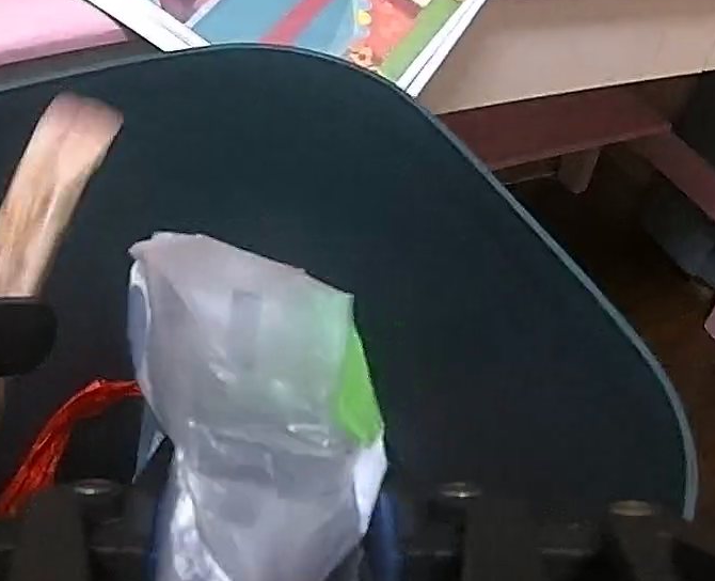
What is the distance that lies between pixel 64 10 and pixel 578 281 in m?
0.22

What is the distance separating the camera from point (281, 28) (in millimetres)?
293

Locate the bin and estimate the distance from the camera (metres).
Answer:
[509,291], 0.244 metres

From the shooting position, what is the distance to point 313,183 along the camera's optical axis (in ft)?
0.98

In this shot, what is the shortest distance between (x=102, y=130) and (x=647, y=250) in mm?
1351

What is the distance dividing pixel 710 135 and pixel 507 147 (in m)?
0.36

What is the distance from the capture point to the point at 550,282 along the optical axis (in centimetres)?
22.7

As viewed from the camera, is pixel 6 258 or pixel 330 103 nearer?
pixel 6 258

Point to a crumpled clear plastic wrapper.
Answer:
[253,419]

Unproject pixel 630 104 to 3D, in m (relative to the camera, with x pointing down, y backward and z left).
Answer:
(-0.313, -1.280, -0.470)

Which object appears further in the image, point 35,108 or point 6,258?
point 35,108

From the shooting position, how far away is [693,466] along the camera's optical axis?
177 mm

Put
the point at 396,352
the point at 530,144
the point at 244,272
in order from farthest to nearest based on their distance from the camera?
1. the point at 530,144
2. the point at 396,352
3. the point at 244,272

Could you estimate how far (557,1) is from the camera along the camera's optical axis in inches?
15.85

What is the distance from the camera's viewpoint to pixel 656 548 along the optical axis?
0.262ft

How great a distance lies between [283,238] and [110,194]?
73 mm

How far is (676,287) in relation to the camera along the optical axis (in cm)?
133.4

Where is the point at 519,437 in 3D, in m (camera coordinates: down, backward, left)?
(0.049, -0.259, -0.054)

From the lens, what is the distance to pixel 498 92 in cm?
43.5
